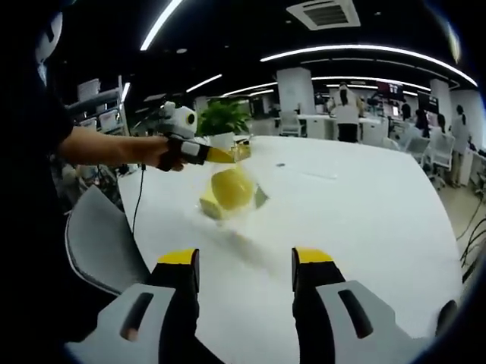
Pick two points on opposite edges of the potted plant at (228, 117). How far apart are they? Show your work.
Physical size ≈ 24.9 cm
Opposite edges: (209, 137), (239, 107)
Apparent size = √((239 − 209)² + (137 − 107)²) = 42 px
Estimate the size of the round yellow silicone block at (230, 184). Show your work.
Physical size ≈ 6.8 cm
Opposite edges: (226, 170), (239, 207)
Apparent size = √((239 − 226)² + (207 − 170)²) = 39 px
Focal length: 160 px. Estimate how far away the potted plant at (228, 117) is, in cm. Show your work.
Distance = focal length × physical size / apparent size = 160 × 24.9 / 42 = 94.9 cm
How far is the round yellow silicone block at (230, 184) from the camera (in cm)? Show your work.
Distance = focal length × physical size / apparent size = 160 × 6.8 / 39 = 27.9 cm
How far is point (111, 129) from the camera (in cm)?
169.0
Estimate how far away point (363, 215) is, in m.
0.30
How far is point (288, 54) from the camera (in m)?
3.11
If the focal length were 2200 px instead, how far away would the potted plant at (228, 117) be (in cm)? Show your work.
Distance = focal length × physical size / apparent size = 2200 × 24.9 / 42 = 1304.3 cm
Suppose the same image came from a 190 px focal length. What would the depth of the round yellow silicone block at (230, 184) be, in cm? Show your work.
Distance = focal length × physical size / apparent size = 190 × 6.8 / 39 = 33.1 cm
